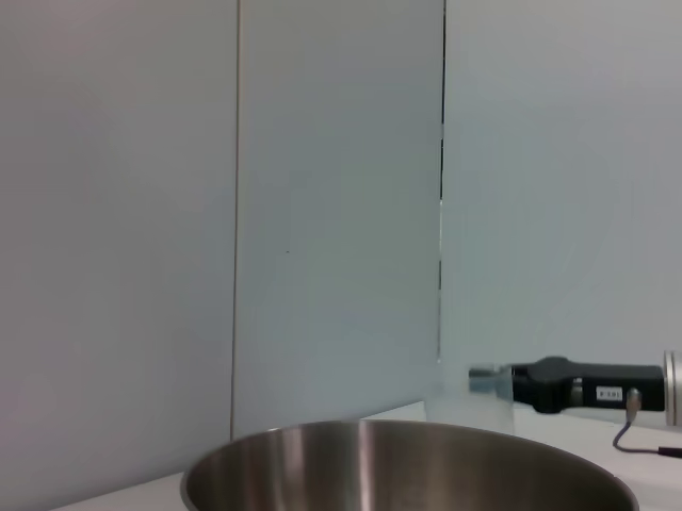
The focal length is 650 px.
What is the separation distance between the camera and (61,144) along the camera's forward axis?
505 millimetres

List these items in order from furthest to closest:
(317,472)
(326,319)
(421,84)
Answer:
(421,84), (326,319), (317,472)

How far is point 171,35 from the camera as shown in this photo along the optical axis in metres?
0.580

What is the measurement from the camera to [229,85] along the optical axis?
63.5 centimetres

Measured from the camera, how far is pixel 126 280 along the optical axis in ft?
1.812

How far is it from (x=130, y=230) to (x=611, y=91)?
599 millimetres

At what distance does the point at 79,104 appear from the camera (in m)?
0.515

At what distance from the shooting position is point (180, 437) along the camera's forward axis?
600mm

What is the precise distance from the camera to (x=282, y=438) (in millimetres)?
400

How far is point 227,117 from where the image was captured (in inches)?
24.94

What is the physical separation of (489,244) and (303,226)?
0.309 metres

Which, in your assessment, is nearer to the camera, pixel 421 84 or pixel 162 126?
pixel 162 126

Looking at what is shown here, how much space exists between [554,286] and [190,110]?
51.4 centimetres

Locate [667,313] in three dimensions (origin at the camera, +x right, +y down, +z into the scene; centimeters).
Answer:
(38.7, 6.4, 76.0)

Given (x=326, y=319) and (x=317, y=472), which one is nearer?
(x=317, y=472)

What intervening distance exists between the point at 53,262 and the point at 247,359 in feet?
0.743

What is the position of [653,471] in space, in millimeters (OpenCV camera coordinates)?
(299, 200, 614)

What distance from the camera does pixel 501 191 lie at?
894 mm

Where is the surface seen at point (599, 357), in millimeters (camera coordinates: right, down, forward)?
(327, 122, 806)

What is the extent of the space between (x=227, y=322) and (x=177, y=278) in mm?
76

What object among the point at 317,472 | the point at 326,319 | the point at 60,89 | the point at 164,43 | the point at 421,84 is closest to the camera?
the point at 317,472

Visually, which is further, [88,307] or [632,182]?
[632,182]

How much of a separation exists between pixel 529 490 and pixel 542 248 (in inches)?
20.54
